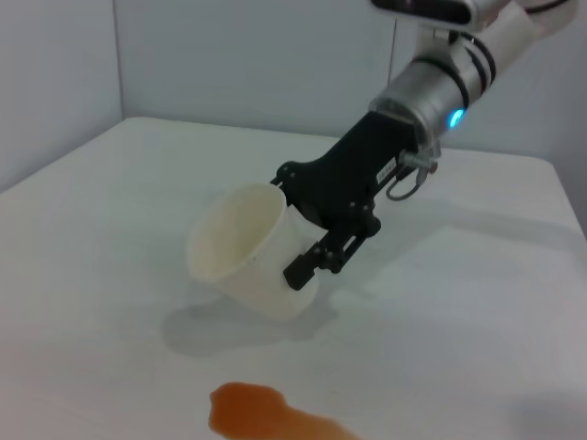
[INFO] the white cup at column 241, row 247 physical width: 74 millimeters.
